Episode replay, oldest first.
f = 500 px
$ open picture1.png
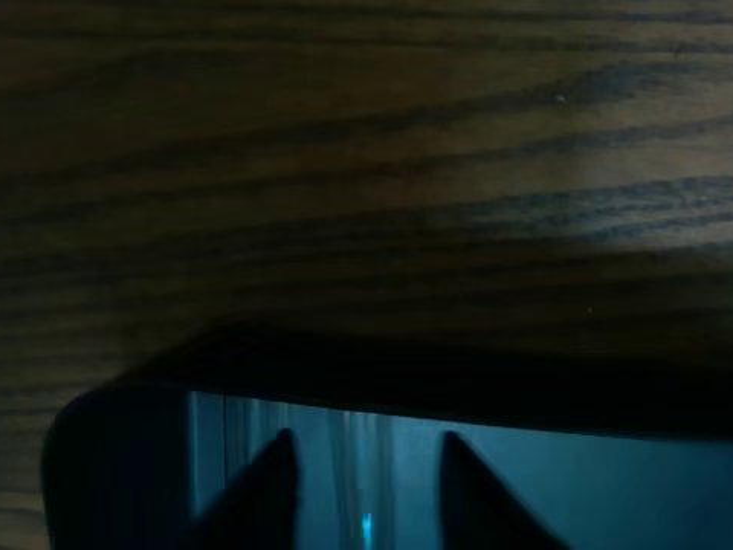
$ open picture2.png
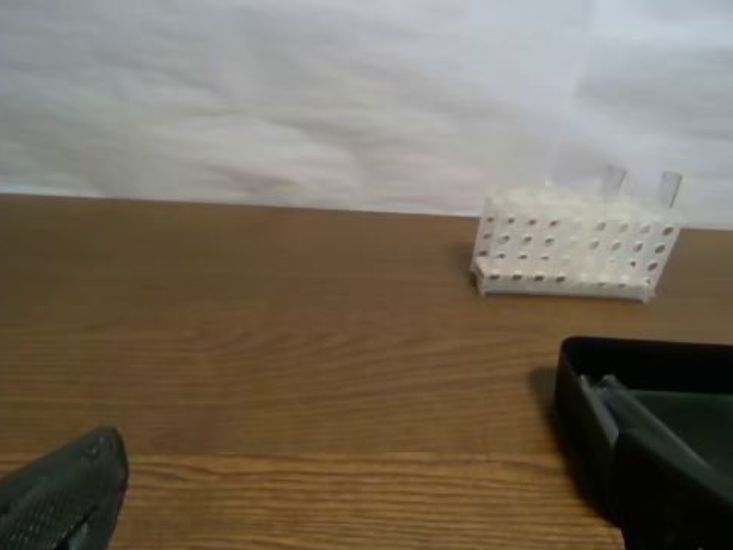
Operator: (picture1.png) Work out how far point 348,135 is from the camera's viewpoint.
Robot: Approx. 11.0 centimeters
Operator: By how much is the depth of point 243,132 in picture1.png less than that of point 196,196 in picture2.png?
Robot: 50.9 centimeters
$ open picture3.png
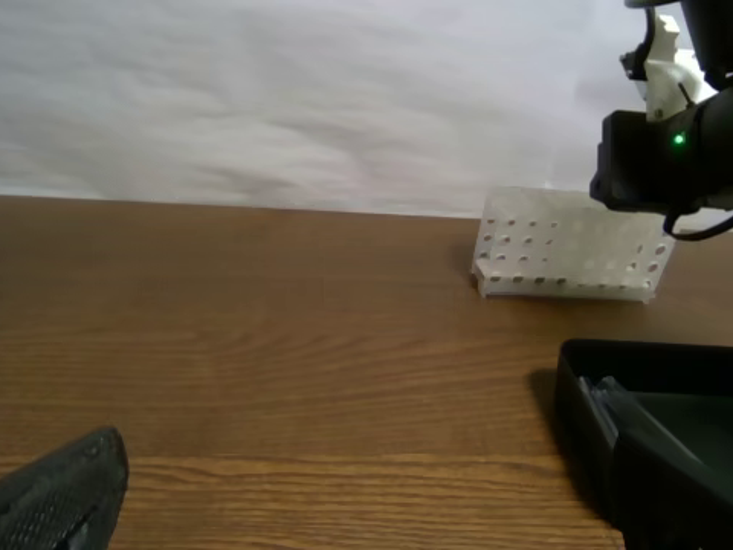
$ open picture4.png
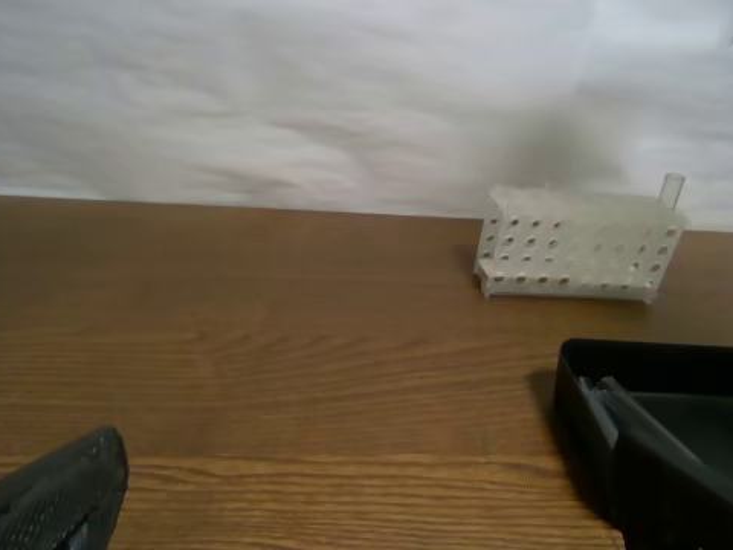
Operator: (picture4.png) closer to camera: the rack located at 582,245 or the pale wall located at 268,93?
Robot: The rack
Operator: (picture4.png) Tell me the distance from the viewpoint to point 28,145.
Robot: Approx. 58.3 centimeters
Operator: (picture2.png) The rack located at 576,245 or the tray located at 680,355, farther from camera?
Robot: The rack
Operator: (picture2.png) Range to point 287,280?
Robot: Approx. 48.0 centimeters
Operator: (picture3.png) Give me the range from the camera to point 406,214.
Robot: Approx. 64.3 centimeters
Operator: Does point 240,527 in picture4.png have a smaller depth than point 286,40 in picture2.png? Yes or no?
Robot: Yes
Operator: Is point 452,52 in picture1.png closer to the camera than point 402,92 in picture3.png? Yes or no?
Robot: Yes
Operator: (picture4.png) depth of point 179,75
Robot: Approx. 54.8 centimeters
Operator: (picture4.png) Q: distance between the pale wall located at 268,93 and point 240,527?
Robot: Approx. 45.6 centimeters
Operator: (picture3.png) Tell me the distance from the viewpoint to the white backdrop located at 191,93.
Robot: Approx. 55.9 centimeters
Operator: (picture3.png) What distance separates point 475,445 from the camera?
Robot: Approx. 32.4 centimeters
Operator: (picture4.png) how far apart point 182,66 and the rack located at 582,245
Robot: Approx. 46.1 centimeters
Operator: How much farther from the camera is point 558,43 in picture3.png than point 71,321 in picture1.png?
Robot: 42.5 centimeters
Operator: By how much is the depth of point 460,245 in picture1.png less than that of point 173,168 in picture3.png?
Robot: 48.5 centimeters
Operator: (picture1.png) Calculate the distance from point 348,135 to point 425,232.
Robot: Approx. 2.8 centimeters
